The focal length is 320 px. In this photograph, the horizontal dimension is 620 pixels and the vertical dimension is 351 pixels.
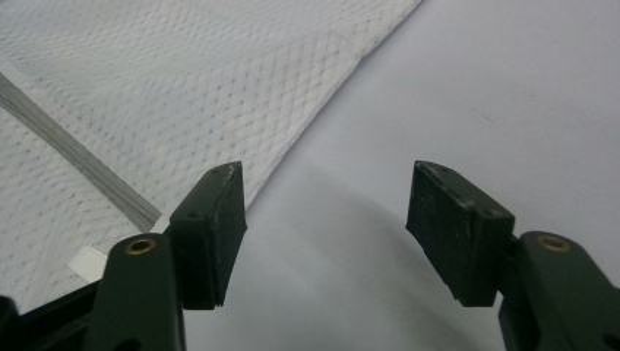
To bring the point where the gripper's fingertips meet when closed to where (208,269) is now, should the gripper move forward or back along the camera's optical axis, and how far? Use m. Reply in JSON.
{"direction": "back", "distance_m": 0.044}

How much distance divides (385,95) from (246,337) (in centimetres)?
12.4

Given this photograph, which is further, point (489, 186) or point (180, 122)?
point (180, 122)

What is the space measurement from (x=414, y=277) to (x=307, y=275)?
0.040 meters

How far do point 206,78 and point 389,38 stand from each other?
10.7cm

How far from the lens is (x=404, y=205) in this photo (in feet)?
0.425

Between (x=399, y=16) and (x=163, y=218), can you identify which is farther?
(x=399, y=16)

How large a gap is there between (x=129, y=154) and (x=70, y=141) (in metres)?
0.044

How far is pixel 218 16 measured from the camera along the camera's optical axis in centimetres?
21.6

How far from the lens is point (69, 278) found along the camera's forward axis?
5.14 inches

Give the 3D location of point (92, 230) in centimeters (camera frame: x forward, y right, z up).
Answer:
(15.2, -10.4, -2.7)

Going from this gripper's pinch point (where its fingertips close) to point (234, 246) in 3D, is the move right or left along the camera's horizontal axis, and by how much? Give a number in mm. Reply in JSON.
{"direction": "left", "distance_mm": 30}

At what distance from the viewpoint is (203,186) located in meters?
0.082

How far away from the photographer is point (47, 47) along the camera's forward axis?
23.8 centimetres

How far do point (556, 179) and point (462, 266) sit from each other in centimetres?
7.9

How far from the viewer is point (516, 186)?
0.124 m

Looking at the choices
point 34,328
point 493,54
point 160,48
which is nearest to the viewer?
point 34,328

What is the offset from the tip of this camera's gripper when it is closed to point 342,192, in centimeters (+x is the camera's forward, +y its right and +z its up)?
(2.6, 0.6, -0.1)

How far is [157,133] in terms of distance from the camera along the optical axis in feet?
0.571

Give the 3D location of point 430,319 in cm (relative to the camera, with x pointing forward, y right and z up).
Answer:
(10.8, 4.1, -4.9)

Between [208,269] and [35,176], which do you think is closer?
[208,269]

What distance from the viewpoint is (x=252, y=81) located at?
0.176 metres

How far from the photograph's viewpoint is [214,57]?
195 mm

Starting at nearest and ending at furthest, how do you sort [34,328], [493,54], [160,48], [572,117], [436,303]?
[34,328]
[436,303]
[572,117]
[493,54]
[160,48]

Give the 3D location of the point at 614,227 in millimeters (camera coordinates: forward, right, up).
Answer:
(109, 106, -18)

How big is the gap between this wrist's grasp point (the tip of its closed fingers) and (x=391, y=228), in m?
0.031
